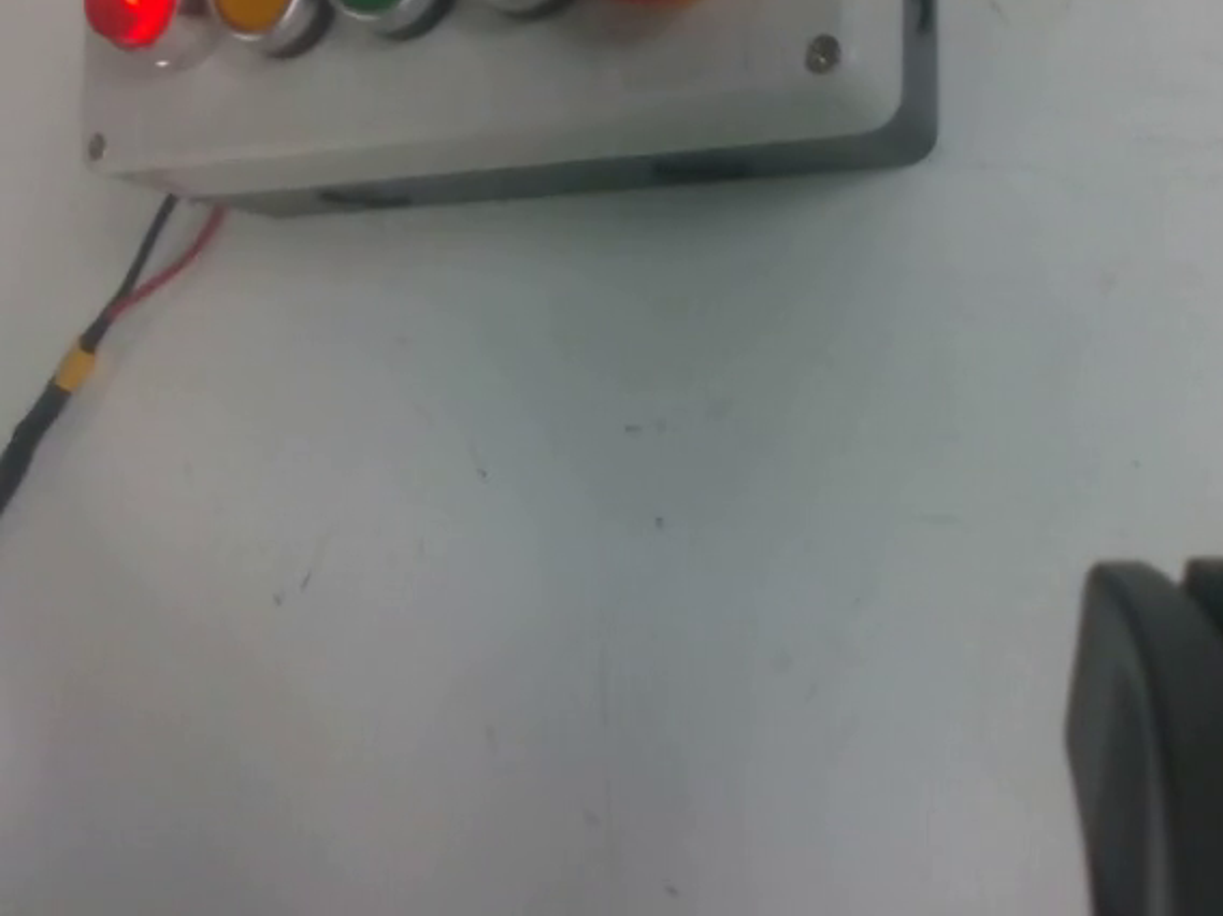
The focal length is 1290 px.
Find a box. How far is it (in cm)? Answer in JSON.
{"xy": [540, 89], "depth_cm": 27.3}
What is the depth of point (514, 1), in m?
0.266
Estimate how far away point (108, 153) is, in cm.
32.5
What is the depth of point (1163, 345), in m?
0.282
